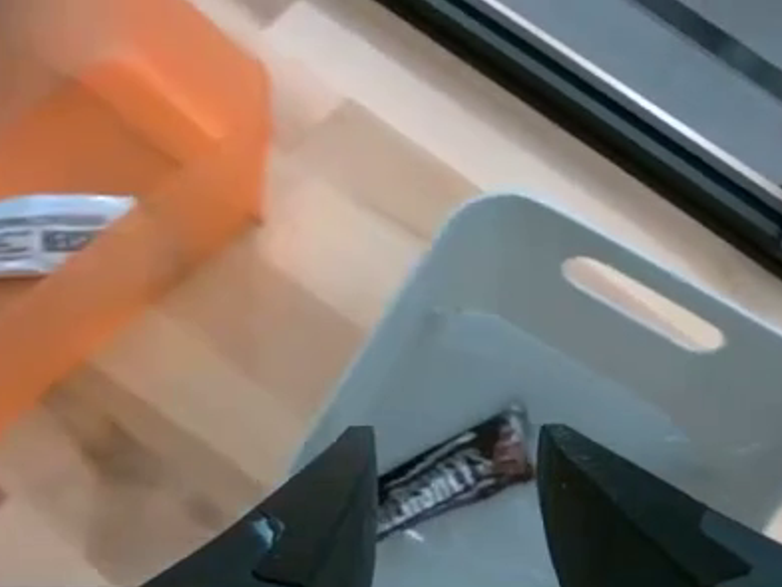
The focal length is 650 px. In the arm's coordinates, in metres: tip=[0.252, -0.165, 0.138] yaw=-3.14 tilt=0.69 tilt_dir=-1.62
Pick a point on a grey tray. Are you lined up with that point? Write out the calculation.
Grey tray: at (735, 426)
Where the gripper would land if lowered straight down: (427, 519)
Gap right in the image ≈ 0.106 m
Gap up in the image ≈ 0.031 m
Image right, in the arm's axes = (cos(yaw), sin(yaw)) = (cos(-3.14), sin(-3.14)) = (-1.000, -0.002)
Image up, in the arm's axes = (-sin(yaw), cos(yaw)) = (0.002, -1.000)
Move = gap right × image right + gap up × image up = 0.106 × (-1.000, -0.002) + 0.031 × (0.002, -1.000) = (-0.106, -0.031) m
Target = tip + move = (0.252, -0.165) + (-0.106, -0.031) = (0.146, -0.196) m
Distance to move = √((-0.106)² + (-0.031)²) = 0.110 m
Lined up (within 0.02 m)? 0.110 ≥ 0.02, so no
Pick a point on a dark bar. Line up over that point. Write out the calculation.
Dark bar: at (452, 474)
Where the gripper would land if lowered straight down: (427, 519)
Gap right in the image ≈ 0.009 m
Gap up in the image ≈ 0.017 m
Image right, in the arm's axes = (cos(yaw), sin(yaw)) = (cos(-3.14), sin(-3.14)) = (-1.000, -0.002)
Image up, in the arm's axes = (-sin(yaw), cos(yaw)) = (0.002, -1.000)
Move = gap right × image right + gap up × image up = 0.009 × (-1.000, -0.002) + 0.017 × (0.002, -1.000) = (-0.009, -0.017) m
Target = tip + move = (0.252, -0.165) + (-0.009, -0.017) = (0.243, -0.182) m
Distance to move = √((-0.009)² + (-0.017)²) = 0.019 m
Lined up before the move (within 0.02 m)? 0.019 < 0.02, so yes
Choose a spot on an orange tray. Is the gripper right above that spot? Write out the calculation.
Orange tray: at (178, 116)
Where the gripper would land if lowered straight down: (427, 519)
Gap right in the image ≈ -0.112 m
Gap up in the image ≈ 0.175 m
Image right, in the arm's axes = (cos(yaw), sin(yaw)) = (cos(-3.14), sin(-3.14)) = (-1.000, -0.002)
Image up, in the arm's axes = (-sin(yaw), cos(yaw)) = (0.002, -1.000)
Move = gap right × image right + gap up × image up = -0.112 × (-1.000, -0.002) + 0.175 × (0.002, -1.000) = (0.112, -0.175) m
Target = tip + move = (0.252, -0.165) + (0.112, -0.175) = (0.364, -0.340) m
Distance to move = √(0.112² + (-0.175)²) = 0.208 m
Lined up (within 0.02 m)? 0.208 ≥ 0.02, so no
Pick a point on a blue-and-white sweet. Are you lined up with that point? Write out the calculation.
Blue-and-white sweet: at (24, 233)
Where the gripper would land if lowered straight down: (427, 519)
Gap right in the image ≈ -0.156 m
Gap up in the image ≈ 0.105 m
Image right, in the arm's axes = (cos(yaw), sin(yaw)) = (cos(-3.14), sin(-3.14)) = (-1.000, -0.002)
Image up, in the arm's axes = (-sin(yaw), cos(yaw)) = (0.002, -1.000)
Move = gap right × image right + gap up × image up = -0.156 × (-1.000, -0.002) + 0.105 × (0.002, -1.000) = (0.156, -0.105) m
Target = tip + move = (0.252, -0.165) + (0.156, -0.105) = (0.408, -0.270) m
Distance to move = √(0.156² + (-0.105)²) = 0.188 m
Lined up (within 0.02 m)? 0.188 ≥ 0.02, so no
